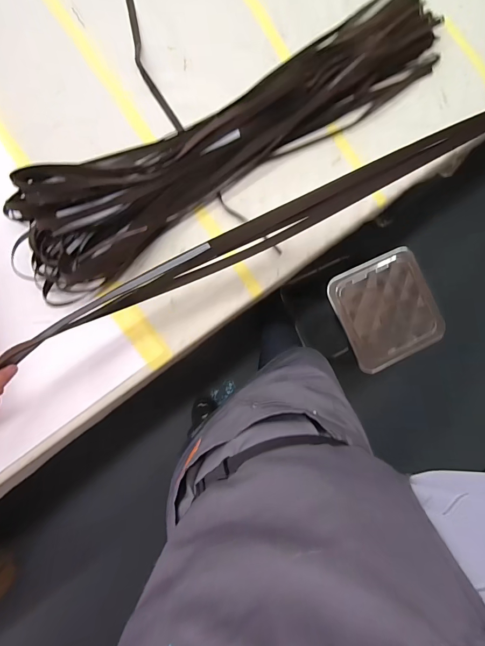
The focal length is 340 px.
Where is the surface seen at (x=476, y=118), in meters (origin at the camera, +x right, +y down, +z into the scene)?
(0.323, -0.284, 0.416)

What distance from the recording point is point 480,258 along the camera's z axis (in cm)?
127.5

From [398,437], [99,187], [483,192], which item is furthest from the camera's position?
[398,437]

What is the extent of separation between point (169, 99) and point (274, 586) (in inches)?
30.40

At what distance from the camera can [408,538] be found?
0.770ft

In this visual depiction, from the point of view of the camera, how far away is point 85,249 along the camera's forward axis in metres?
0.61

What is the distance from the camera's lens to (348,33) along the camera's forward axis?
66.0 centimetres

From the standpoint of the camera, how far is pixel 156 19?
0.64 meters

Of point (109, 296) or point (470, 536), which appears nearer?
point (470, 536)

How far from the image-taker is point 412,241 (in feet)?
4.76

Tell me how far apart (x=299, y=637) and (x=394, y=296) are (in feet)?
2.81

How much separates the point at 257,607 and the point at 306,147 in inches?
28.36

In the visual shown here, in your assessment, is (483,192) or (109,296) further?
(483,192)

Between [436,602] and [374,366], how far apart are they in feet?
2.67

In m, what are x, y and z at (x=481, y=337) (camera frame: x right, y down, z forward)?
(0.938, 0.047, 1.270)

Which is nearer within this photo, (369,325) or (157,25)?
(157,25)

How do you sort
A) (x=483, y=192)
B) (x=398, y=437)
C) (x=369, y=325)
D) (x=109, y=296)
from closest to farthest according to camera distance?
(x=109, y=296) → (x=369, y=325) → (x=483, y=192) → (x=398, y=437)

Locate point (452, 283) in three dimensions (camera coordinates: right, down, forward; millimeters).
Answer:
(911, -183, 1388)

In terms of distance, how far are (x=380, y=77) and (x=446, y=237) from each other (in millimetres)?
926

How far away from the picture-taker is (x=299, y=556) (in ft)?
0.79

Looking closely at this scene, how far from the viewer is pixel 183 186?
25.43 inches

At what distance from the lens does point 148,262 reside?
2.230ft

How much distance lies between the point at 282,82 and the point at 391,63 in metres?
0.25
